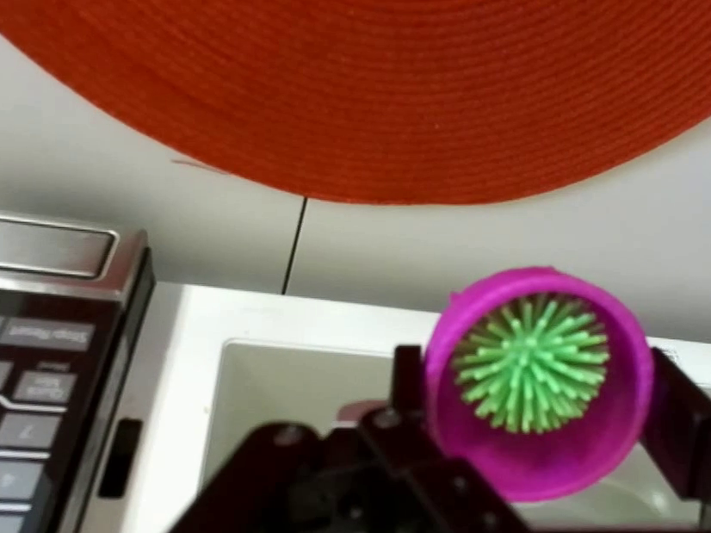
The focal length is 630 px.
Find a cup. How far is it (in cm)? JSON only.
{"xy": [543, 469], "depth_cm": 16.7}
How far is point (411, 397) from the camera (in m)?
0.133
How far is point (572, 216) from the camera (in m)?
0.317
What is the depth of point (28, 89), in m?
0.252
